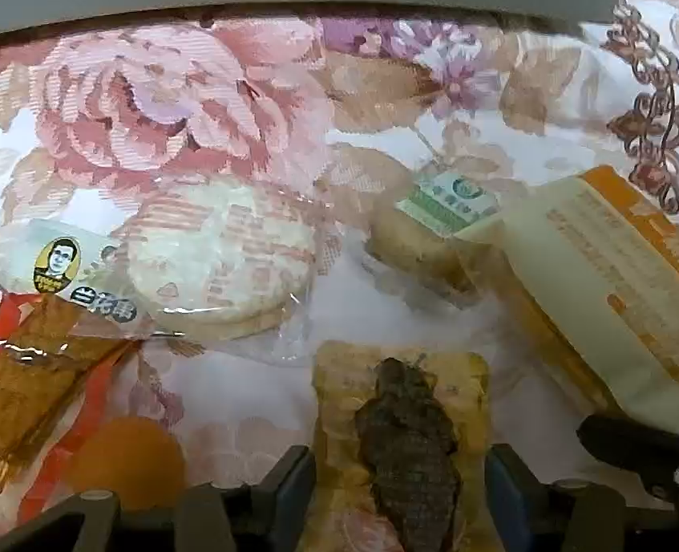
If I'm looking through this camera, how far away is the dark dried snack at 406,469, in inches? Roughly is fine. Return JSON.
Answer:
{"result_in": 6}
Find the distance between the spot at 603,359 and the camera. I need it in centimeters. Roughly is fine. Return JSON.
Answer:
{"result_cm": 16}
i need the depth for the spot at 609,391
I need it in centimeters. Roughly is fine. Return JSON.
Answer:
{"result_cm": 16}
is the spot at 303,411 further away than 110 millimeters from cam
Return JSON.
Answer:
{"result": true}
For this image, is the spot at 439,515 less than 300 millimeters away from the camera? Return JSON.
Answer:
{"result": true}
